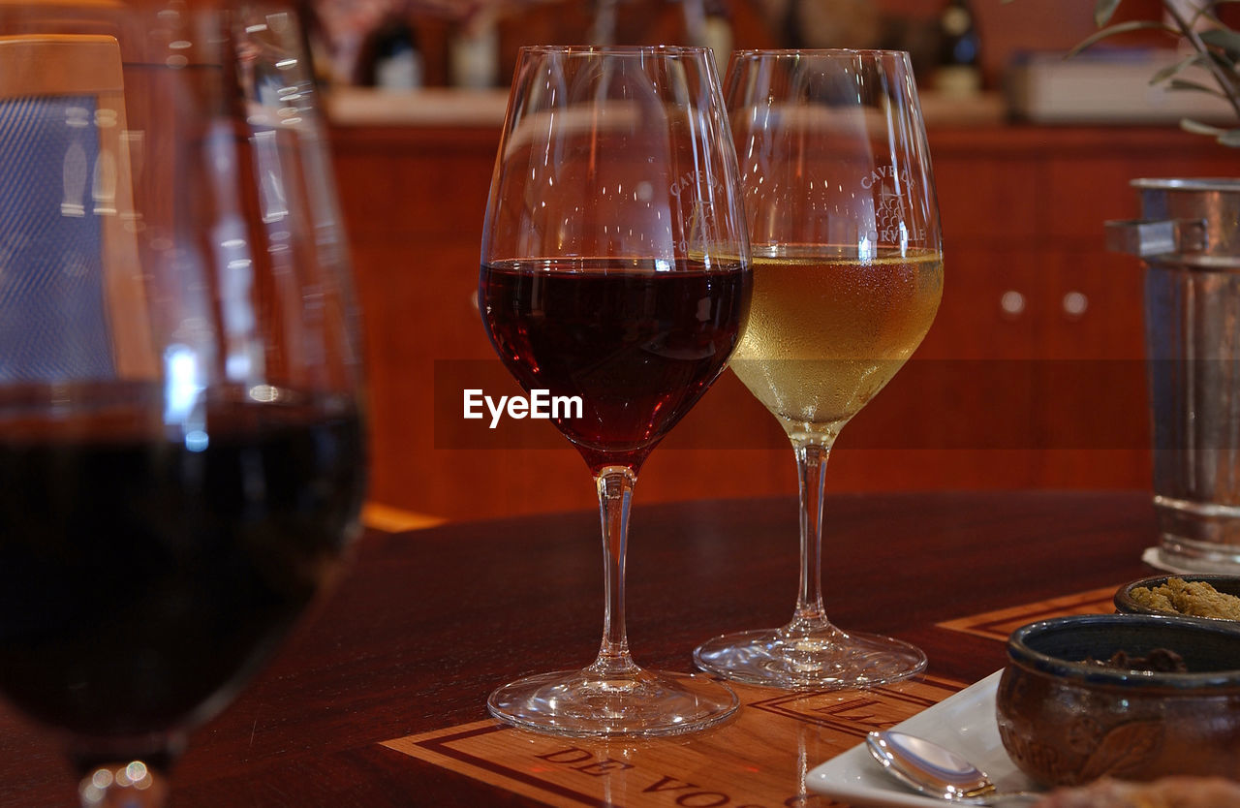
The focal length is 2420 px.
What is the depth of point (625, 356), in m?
0.724
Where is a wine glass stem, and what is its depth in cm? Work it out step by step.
Location: (612, 568)
Endpoints: (612, 674), (615, 466)
Span in pixels = √((615 − 612)² + (674 − 466)²) = 208 px
True span ≈ 6.3 cm
Depth = focal length × true span / span in pixels = 2420 × 6.3 / 208 = 73.3 cm
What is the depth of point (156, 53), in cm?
50.0
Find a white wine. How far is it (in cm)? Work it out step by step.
Location: (833, 331)
Endpoints: (752, 390), (938, 252)
Span in pixels = √((938 − 752)² + (390 − 252)²) = 232 px
True span ≈ 7.7 cm
Depth = focal length × true span / span in pixels = 2420 × 7.7 / 232 = 80.3 cm
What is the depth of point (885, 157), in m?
0.800
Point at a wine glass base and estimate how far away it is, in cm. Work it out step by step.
Location: (612, 702)
Endpoints: (486, 702), (736, 702)
Span in pixels = 736 − 486 = 250 px
True span ≈ 7.4 cm
Depth = focal length × true span / span in pixels = 2420 × 7.4 / 250 = 71.6 cm
